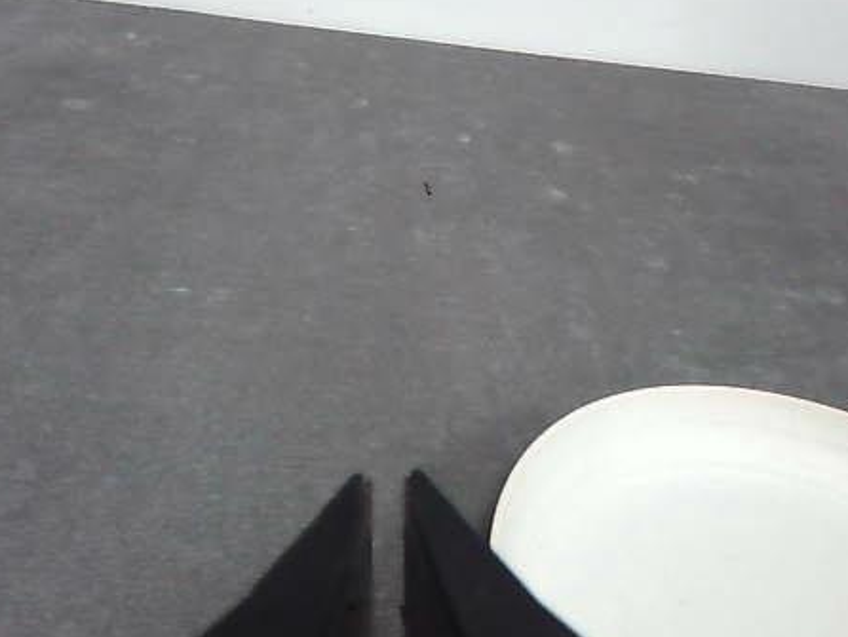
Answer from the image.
Q: fingertip offset to the white plate at column 753, row 567 in gripper frame? Use a full sentence. Answer: Using the gripper's own axes, the move from the fingertips to the white plate at column 753, row 567 is 118 mm to the right, 112 mm down and 128 mm forward.
